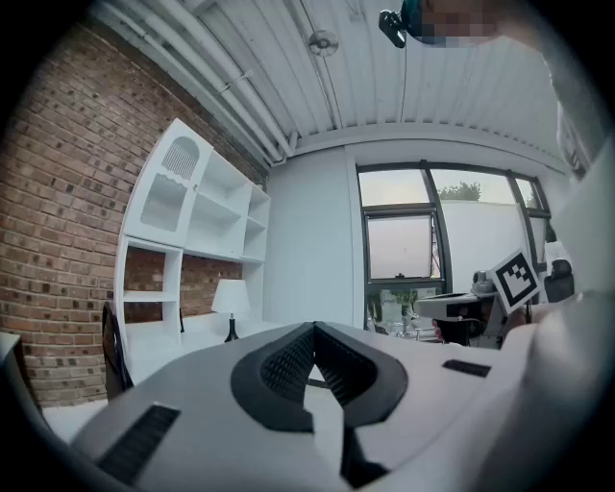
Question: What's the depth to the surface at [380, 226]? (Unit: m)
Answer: about 1.62 metres

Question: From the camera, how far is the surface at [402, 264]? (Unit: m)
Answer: about 1.48 metres

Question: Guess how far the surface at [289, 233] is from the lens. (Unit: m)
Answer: about 1.55 metres

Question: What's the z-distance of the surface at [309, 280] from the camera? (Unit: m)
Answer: about 1.38 metres

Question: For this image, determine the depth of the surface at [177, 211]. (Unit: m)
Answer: about 0.55 metres

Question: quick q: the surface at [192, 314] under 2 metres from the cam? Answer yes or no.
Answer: yes

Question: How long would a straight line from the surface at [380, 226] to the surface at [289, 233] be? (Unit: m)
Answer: about 1.06 metres

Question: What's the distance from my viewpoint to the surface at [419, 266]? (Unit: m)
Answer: about 1.41 metres

